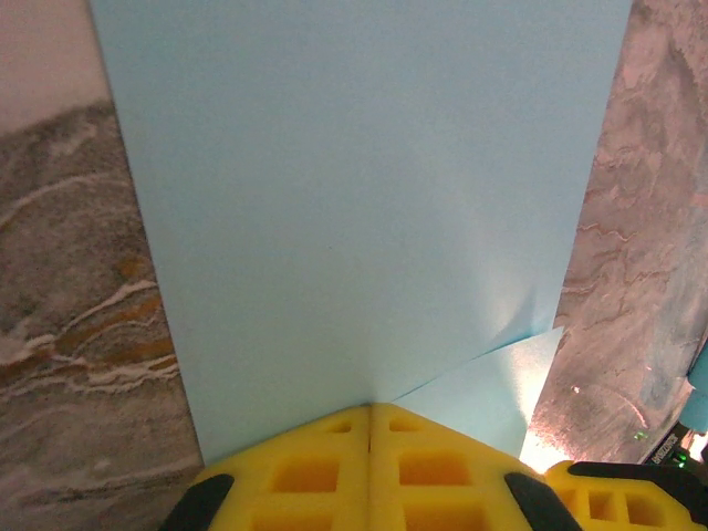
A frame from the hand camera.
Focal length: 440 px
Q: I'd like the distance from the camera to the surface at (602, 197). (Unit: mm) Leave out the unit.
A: 129
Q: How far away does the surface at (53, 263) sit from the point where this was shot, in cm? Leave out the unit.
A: 4.7
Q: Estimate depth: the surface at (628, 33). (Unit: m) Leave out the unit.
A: 0.106
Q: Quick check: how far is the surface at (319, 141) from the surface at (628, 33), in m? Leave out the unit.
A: 0.093
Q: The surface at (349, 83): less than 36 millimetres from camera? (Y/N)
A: N
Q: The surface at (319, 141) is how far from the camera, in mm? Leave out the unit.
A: 63
